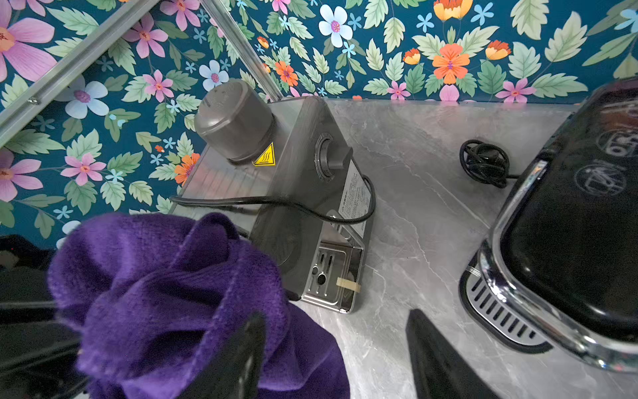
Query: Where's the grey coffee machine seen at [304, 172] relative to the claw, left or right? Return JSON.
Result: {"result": "left"}
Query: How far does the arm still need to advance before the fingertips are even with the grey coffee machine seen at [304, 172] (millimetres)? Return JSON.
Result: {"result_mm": 151}
